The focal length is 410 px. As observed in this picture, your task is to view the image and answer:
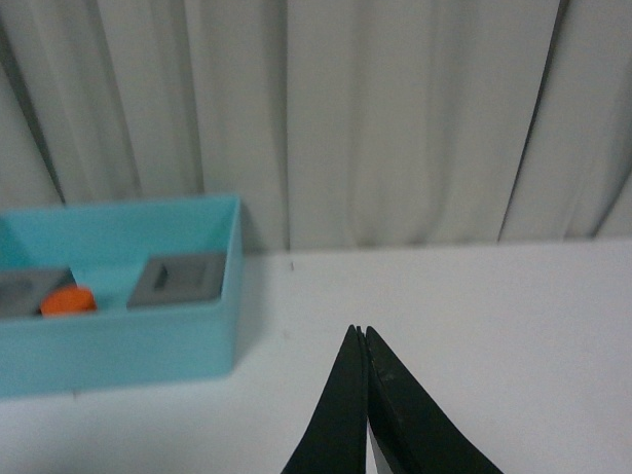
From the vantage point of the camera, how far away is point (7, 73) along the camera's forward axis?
1.605 ft

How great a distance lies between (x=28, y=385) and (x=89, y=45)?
14.49 inches

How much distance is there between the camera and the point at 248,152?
53.3cm

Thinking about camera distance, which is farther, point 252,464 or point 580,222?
point 580,222

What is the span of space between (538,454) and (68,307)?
449 mm

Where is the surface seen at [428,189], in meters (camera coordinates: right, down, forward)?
(0.156, -0.066, 0.573)

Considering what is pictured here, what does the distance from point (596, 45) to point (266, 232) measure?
46.2 cm

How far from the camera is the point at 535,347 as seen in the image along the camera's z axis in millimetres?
453

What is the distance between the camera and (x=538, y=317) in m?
0.49

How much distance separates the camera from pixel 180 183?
0.55 meters

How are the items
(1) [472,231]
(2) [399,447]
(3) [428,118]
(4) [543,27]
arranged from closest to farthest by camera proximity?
(2) [399,447] → (4) [543,27] → (3) [428,118] → (1) [472,231]

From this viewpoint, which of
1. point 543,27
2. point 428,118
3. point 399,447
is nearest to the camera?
point 399,447

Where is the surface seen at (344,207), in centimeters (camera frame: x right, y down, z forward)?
(4.0, -4.2, 57.9)

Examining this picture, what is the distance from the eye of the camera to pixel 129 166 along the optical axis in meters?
0.55

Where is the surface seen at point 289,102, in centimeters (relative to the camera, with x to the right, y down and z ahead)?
(-3.2, -16.0, 48.7)

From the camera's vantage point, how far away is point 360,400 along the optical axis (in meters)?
0.07

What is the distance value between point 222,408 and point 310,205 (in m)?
0.29

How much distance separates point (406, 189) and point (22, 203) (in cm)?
53.1

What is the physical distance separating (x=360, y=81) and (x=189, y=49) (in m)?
0.20

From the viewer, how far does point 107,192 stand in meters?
0.55

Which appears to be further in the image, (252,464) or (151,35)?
(151,35)

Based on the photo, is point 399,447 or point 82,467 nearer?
point 399,447

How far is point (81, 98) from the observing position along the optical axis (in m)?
0.48
